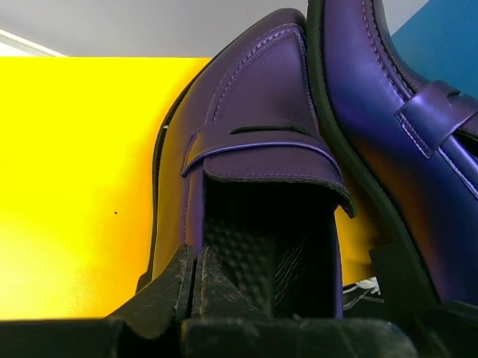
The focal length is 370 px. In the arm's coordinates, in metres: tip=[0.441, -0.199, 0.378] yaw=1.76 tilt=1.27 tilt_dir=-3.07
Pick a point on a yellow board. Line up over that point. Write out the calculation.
Yellow board: at (33, 150)
Going straight down, the gripper lands at: (153, 286)
Offset right in the image ≈ -0.080 m
Offset up in the image ≈ 0.080 m
Image right, in the arm's axes = (cos(yaw), sin(yaw)) = (cos(1.76), sin(1.76)) = (-0.188, 0.982)
Image up, in the arm's axes = (-sin(yaw), cos(yaw)) = (-0.982, -0.188)
Move = offset right * image right + offset up * image up = -0.080 * (-0.188, 0.982) + 0.080 * (-0.982, -0.188) = (-0.064, -0.094) m
Target = tip + move = (0.441, -0.199) + (-0.064, -0.094) = (0.377, -0.293) m
Length of the move = sqrt((-0.064)^2 + (-0.094)^2) = 0.114 m
Already lined up (within 0.02 m)? 0.114 >= 0.02, so no
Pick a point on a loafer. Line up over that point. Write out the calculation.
Loafer: at (250, 189)
Going straight down, the gripper lands at: (153, 286)
Offset right in the image ≈ 0.041 m
Offset up in the image ≈ 0.047 m
Image right, in the arm's axes = (cos(yaw), sin(yaw)) = (cos(1.76), sin(1.76)) = (-0.188, 0.982)
Image up, in the arm's axes = (-sin(yaw), cos(yaw)) = (-0.982, -0.188)
Move = offset right * image right + offset up * image up = 0.041 * (-0.188, 0.982) + 0.047 * (-0.982, -0.188) = (-0.054, 0.031) m
Target = tip + move = (0.441, -0.199) + (-0.054, 0.031) = (0.387, -0.168) m
Length of the move = sqrt((-0.054)^2 + 0.031^2) = 0.062 m
Already lined up (within 0.02 m)? 0.062 >= 0.02, so no
